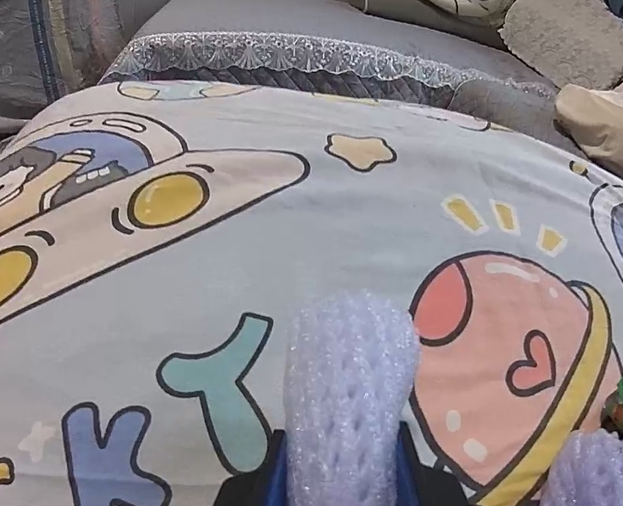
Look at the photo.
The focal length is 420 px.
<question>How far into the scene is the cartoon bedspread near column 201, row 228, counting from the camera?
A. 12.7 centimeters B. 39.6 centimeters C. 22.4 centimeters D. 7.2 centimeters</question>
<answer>C. 22.4 centimeters</answer>
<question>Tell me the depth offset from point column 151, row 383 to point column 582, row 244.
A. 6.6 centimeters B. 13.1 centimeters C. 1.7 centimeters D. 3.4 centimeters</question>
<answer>B. 13.1 centimeters</answer>
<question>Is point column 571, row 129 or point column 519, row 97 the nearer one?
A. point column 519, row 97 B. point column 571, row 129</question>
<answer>B. point column 571, row 129</answer>
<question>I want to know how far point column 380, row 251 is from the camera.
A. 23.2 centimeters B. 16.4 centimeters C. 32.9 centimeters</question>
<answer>A. 23.2 centimeters</answer>
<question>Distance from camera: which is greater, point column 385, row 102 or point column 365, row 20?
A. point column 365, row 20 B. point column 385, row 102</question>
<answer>A. point column 365, row 20</answer>
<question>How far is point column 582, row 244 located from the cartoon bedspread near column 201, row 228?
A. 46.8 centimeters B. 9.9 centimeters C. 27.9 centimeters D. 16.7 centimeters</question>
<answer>C. 27.9 centimeters</answer>
